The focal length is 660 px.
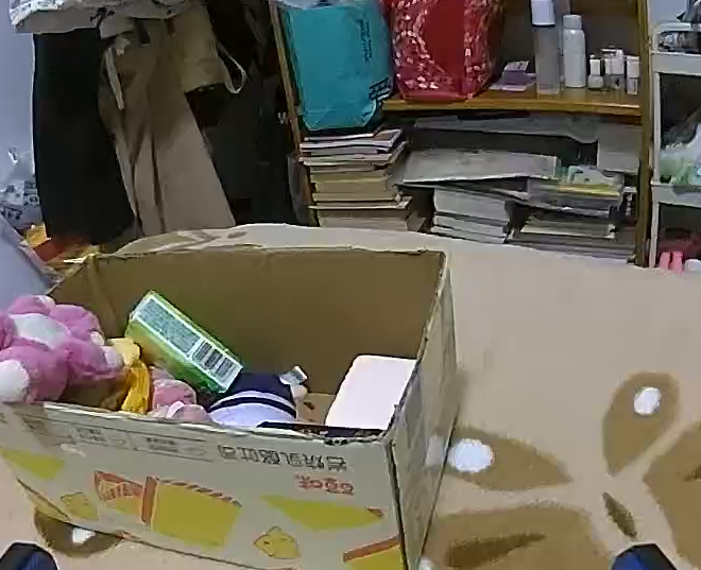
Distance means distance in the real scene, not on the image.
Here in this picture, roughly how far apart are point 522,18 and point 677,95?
0.332m

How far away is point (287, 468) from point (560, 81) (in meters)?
1.089

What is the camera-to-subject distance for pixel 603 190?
45.04 inches

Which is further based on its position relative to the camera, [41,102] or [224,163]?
[224,163]

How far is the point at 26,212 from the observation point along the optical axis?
1.245 metres

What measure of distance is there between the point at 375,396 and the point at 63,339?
169 millimetres

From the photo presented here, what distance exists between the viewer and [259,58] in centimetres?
136.4

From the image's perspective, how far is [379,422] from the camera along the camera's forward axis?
1.050 feet

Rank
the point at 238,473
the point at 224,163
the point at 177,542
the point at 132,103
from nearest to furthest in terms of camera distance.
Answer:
the point at 238,473 → the point at 177,542 → the point at 132,103 → the point at 224,163

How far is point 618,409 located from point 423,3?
0.912 m

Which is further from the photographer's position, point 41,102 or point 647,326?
point 41,102

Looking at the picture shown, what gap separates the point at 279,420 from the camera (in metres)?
0.354

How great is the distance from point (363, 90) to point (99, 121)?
0.510 meters

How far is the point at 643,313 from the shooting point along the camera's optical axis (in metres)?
0.481

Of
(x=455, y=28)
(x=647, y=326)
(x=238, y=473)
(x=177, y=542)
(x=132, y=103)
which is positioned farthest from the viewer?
(x=132, y=103)

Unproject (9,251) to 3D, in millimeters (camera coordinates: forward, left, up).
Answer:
(1344, 769, 94)

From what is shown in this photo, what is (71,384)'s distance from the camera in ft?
1.062

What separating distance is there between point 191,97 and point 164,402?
1056 mm

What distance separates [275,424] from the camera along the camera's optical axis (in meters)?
0.326

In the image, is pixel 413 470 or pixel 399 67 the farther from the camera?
pixel 399 67

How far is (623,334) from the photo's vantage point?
0.459 metres

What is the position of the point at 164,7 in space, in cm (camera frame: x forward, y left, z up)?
(114.0, 34.8, 53.7)

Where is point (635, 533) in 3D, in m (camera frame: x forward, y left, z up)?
(0.298, -0.149, -0.124)
